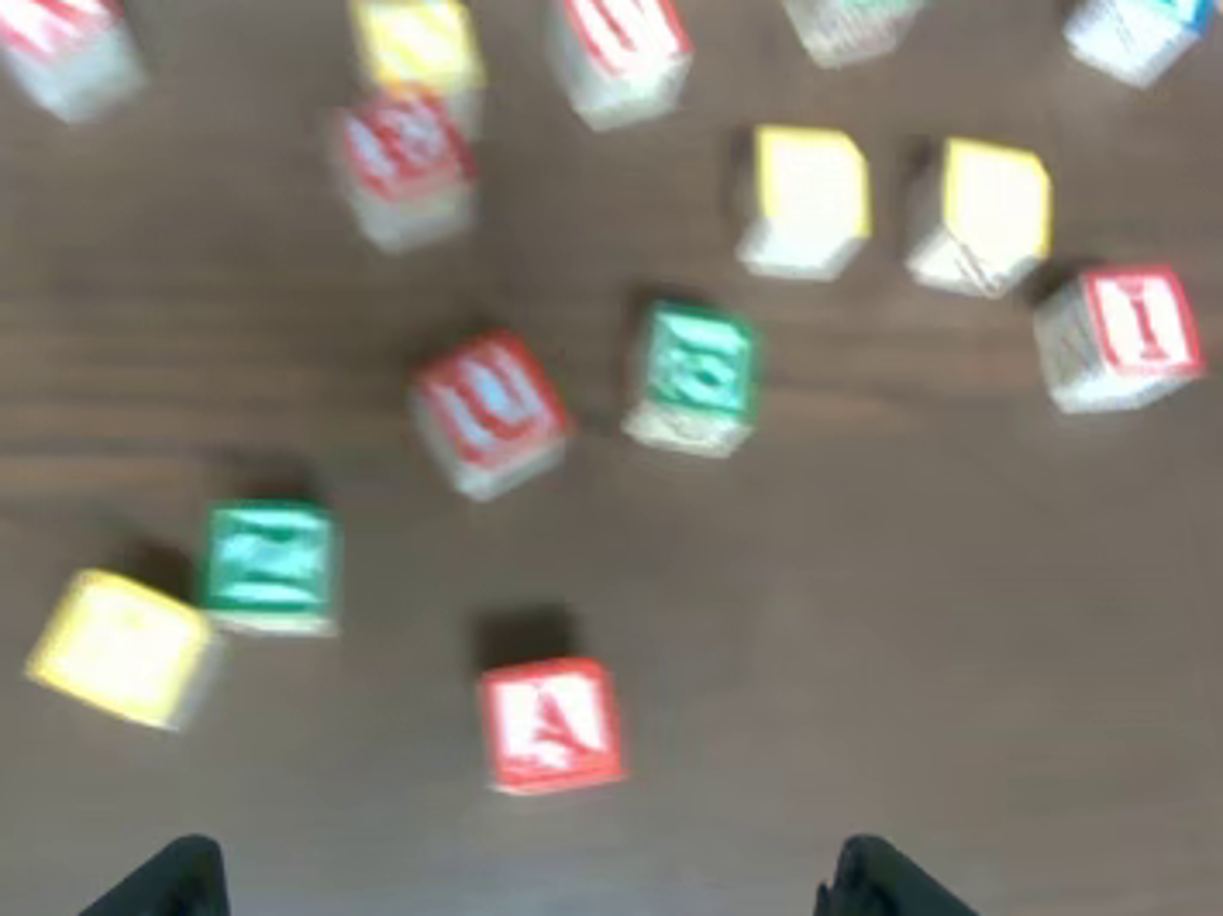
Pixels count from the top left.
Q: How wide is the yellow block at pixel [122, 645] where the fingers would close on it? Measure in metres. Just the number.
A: 0.038
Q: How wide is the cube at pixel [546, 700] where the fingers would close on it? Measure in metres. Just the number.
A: 0.033
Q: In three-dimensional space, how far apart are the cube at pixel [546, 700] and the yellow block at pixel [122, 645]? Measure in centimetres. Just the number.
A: 10.6
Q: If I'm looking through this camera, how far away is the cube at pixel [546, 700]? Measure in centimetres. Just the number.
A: 28.5
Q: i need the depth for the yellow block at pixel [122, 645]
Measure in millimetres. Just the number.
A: 277
